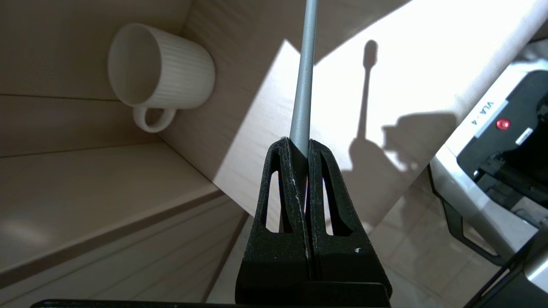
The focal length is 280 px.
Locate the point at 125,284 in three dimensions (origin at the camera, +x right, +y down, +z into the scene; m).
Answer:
(-0.396, 0.336, 0.734)

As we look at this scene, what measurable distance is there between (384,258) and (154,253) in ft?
2.61

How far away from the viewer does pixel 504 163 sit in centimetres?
68.2

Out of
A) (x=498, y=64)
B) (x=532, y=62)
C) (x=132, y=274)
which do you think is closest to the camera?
(x=498, y=64)

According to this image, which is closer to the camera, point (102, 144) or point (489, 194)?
point (102, 144)

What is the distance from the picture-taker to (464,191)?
67.9 centimetres

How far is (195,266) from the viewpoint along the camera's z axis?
1.14 m

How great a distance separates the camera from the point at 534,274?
32.1 centimetres

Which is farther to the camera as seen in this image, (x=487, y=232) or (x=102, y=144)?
(x=487, y=232)

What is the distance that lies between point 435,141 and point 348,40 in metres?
0.14

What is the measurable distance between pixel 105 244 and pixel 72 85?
0.615 ft

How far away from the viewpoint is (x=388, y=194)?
300 millimetres

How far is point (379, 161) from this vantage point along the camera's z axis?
297mm

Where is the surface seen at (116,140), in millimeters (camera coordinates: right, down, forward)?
(-209, -24, 366)

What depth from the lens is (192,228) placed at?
35.64 inches

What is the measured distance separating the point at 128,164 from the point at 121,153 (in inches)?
0.91

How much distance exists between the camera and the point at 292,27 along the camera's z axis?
1.048 feet
